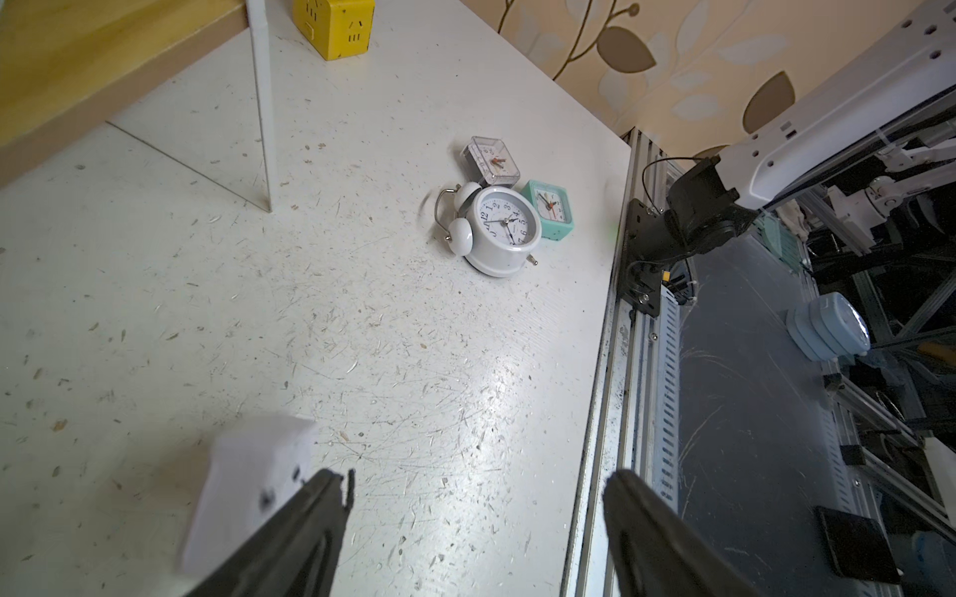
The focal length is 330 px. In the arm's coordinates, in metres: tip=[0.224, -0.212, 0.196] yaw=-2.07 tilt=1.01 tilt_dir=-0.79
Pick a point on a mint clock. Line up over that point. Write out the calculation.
Mint clock: at (545, 195)
Spot straight below the gripper: (372, 484)
Gap right in the image ~ 0.169 m
Gap up in the image ~ 0.304 m
Image right, in the arm's axes = (cos(yaw), sin(yaw)) = (cos(-2.07), sin(-2.07)) = (-0.479, -0.878)
Image up, in the arm's axes = (-sin(yaw), cos(yaw)) = (0.878, -0.479)
Move = gap right * image right + gap up * image up = 0.169 * (-0.479, -0.878) + 0.304 * (0.878, -0.479) = (0.186, -0.294) m
Goal = tip + move = (0.224, -0.212) + (0.186, -0.294) = (0.410, -0.506) m
Distance to move = sqrt(0.186**2 + (-0.294)**2) = 0.348 m
Already lined up (within 0.02 m)? 0.348 >= 0.02, so no
